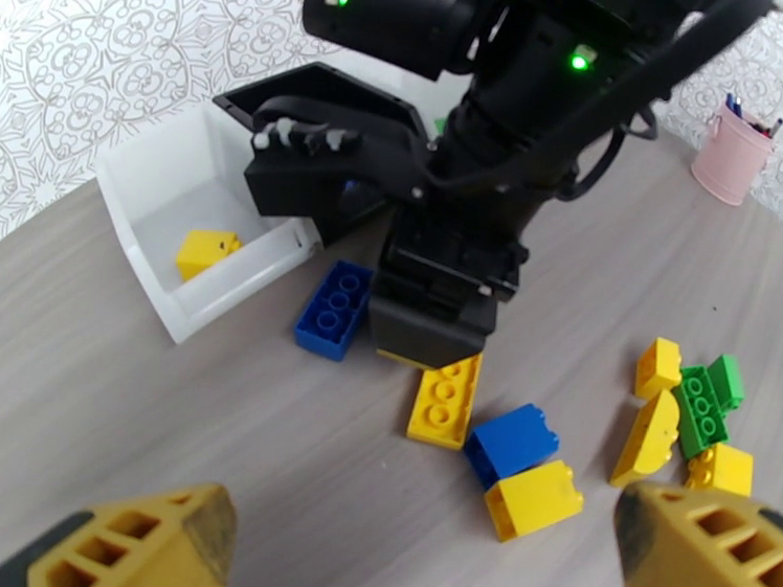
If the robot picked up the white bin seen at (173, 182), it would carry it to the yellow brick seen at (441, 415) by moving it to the right in the frame.
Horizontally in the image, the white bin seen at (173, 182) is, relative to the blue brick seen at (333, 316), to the left.
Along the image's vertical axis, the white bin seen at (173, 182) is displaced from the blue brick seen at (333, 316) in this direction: up.
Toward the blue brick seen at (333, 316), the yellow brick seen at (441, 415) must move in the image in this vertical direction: up.
